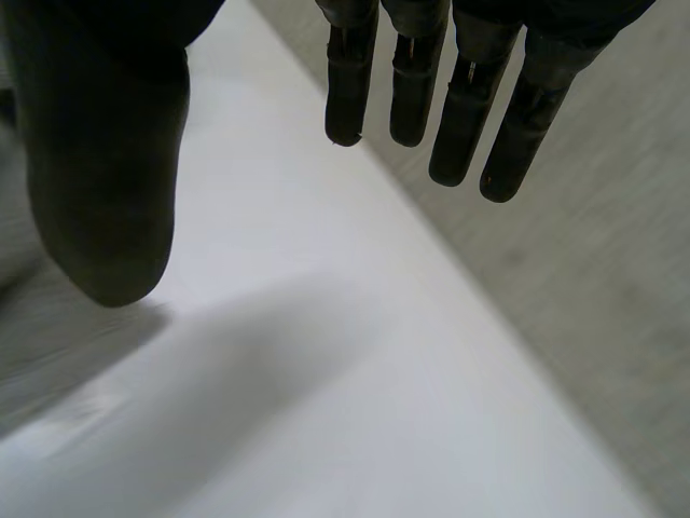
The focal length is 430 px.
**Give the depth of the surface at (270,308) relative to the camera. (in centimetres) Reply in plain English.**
About 36.9 cm from the camera.

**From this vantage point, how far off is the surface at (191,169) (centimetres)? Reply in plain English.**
40.7 cm.

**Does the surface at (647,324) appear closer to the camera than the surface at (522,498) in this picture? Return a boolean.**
False

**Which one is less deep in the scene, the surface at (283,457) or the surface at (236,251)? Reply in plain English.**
The closer one is the surface at (283,457).

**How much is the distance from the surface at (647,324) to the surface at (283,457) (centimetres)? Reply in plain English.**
Just about 47.7 cm.

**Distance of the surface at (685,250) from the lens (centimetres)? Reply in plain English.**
About 48.5 cm.

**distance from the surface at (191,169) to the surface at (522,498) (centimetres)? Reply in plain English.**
Looks like 46.2 cm.

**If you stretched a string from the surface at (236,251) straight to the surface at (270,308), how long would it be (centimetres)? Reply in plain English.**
Estimated: 6.0 cm.

